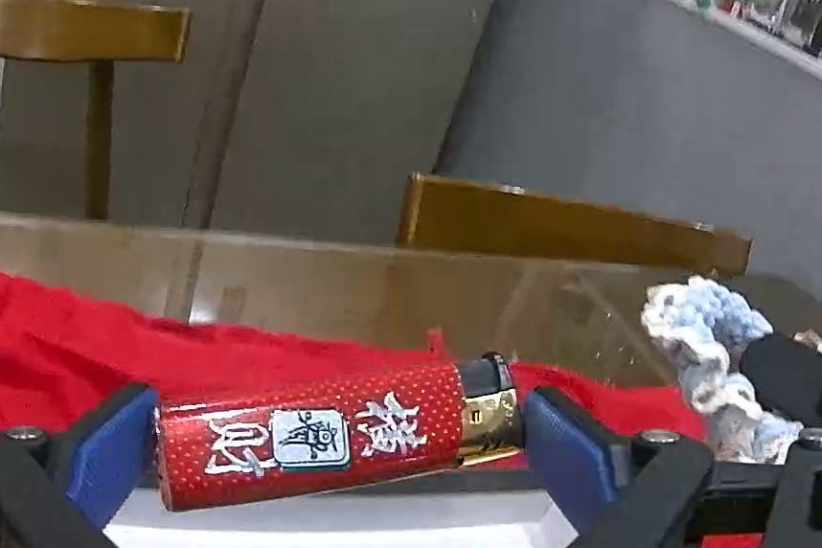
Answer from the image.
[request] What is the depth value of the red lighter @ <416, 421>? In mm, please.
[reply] Around 135 millimetres.
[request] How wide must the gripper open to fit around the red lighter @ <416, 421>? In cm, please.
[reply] About 2.1 centimetres across.
